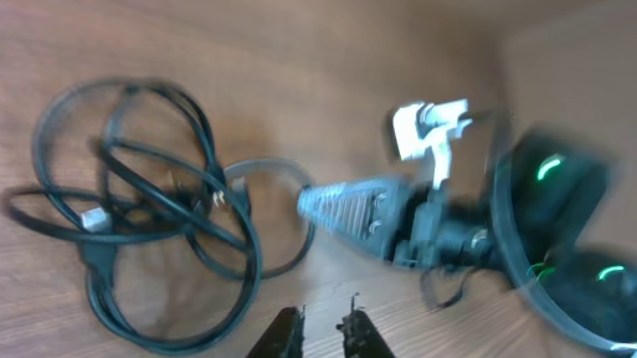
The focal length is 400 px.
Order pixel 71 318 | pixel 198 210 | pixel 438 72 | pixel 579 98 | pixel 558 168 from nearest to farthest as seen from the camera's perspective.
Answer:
pixel 71 318
pixel 558 168
pixel 198 210
pixel 438 72
pixel 579 98

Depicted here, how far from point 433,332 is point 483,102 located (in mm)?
481

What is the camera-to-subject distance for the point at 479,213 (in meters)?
0.31

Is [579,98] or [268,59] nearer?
[268,59]

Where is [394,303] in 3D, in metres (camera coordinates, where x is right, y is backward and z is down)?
(0.089, -0.469, 0.147)

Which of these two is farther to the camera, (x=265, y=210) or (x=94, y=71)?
(x=265, y=210)

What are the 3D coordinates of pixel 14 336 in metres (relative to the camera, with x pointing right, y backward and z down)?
(-0.166, -0.221, 0.086)

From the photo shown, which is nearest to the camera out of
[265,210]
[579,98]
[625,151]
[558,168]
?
[558,168]

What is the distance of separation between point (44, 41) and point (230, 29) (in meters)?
0.15

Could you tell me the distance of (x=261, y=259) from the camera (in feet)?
1.10

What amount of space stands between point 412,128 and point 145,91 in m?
0.21

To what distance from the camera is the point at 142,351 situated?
265mm

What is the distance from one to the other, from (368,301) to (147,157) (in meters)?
0.27

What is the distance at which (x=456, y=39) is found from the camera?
75.1 cm

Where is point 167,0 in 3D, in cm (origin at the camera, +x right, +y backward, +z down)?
(-12.1, -32.7, -14.3)

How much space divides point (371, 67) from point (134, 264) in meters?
0.38

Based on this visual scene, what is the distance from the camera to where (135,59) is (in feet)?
0.98

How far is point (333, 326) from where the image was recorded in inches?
15.46

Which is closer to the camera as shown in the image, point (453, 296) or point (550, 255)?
point (550, 255)

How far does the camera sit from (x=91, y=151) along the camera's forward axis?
266mm

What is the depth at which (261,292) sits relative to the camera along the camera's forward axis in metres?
0.34

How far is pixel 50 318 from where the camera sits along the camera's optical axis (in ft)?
0.77

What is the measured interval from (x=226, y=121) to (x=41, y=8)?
14.4 centimetres
